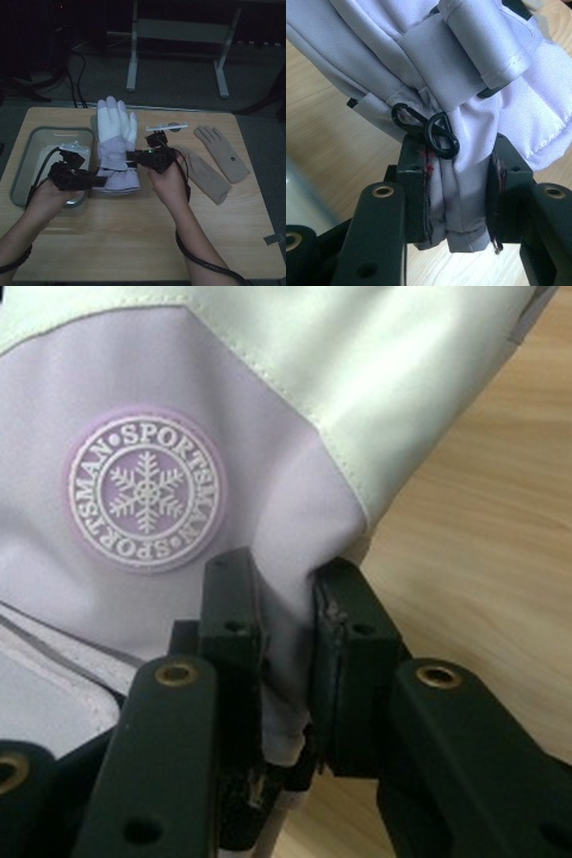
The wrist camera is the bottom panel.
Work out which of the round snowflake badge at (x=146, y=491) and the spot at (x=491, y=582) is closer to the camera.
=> the round snowflake badge at (x=146, y=491)
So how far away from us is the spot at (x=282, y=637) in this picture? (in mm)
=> 97 mm
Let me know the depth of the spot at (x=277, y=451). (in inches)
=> 3.6 in
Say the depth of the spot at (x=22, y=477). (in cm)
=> 8.9 cm
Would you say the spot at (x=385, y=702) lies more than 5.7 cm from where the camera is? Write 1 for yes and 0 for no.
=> 1
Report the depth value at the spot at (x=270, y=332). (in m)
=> 0.085 m
